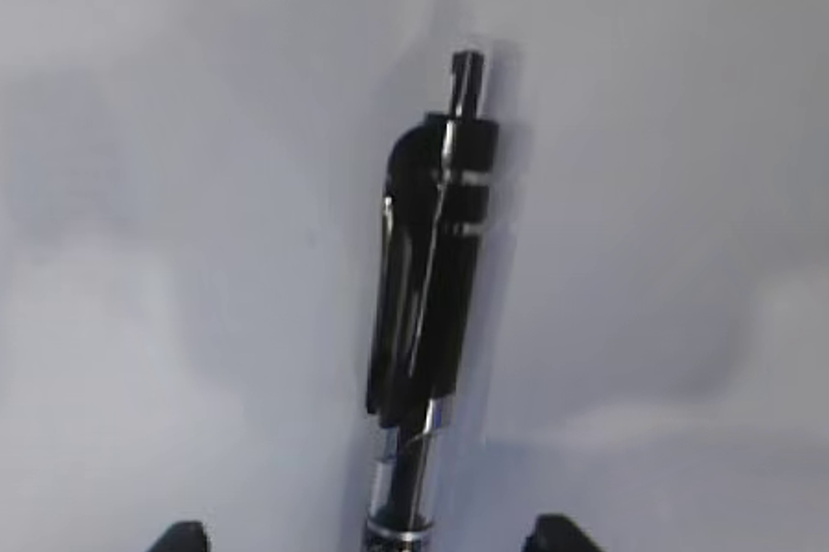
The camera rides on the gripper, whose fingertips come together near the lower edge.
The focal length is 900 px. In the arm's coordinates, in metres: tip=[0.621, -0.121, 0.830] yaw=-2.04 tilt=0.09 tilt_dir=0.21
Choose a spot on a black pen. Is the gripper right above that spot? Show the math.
Black pen: at (414, 425)
Spot straight below the gripper: (369, 449)
Error right in the image ≈ 0.007 m
Error up in the image ≈ 0.006 m
Image right, in the arm's axes = (cos(yaw), sin(yaw)) = (cos(-2.04), sin(-2.04)) = (-0.452, -0.892)
Image up, in the arm's axes = (-sin(yaw), cos(yaw)) = (0.892, -0.452)
Move = error right × image right + error up × image up = 0.007 × (-0.452, -0.892) + 0.006 × (0.892, -0.452) = (0.002, -0.009) m
Target = tip + move = (0.621, -0.121) + (0.002, -0.009) = (0.623, -0.130) m
Length of the move = √(0.002² + (-0.009)²) = 0.009 m
Lined up (within 0.02 m)? 0.009 < 0.02, so yes
